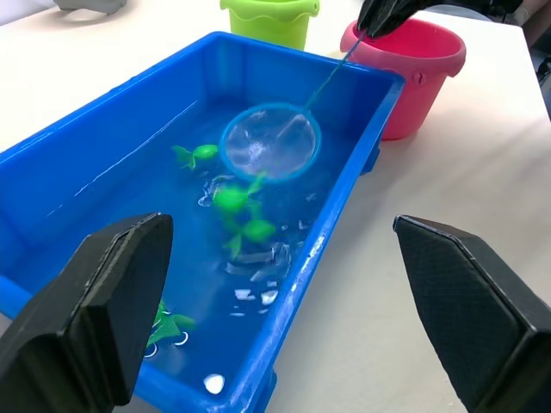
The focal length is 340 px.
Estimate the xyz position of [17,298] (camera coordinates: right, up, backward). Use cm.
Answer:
(-10.7, -4.0, -14.3)

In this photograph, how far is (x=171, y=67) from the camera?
11.20 inches

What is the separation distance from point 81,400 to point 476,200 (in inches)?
13.37

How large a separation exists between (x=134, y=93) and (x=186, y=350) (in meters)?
0.19

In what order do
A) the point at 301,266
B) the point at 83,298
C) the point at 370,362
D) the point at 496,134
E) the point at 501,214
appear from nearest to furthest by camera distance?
the point at 83,298
the point at 301,266
the point at 370,362
the point at 501,214
the point at 496,134

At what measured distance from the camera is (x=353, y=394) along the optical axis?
19.1 cm

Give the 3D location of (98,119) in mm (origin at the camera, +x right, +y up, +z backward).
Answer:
(-121, 60, -238)

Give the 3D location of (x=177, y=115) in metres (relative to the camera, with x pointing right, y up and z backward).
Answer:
(-0.086, 0.081, -0.313)

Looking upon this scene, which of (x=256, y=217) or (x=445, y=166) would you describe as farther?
(x=445, y=166)

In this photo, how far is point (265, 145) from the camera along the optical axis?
252 mm

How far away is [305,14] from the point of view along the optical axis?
38.5 centimetres

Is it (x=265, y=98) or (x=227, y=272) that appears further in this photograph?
(x=265, y=98)

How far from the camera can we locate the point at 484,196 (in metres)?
0.32

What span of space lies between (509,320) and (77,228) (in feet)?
0.85

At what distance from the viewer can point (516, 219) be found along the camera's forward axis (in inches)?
11.69

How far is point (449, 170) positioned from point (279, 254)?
0.22 meters

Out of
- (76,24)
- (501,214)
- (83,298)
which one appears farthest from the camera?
(76,24)

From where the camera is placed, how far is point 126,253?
0.07m

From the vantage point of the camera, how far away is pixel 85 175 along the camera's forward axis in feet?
0.81

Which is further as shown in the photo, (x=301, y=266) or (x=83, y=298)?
(x=301, y=266)

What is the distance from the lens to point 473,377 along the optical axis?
0.07 m

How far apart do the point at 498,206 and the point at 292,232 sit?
0.682 ft

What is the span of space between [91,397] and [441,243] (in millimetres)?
77
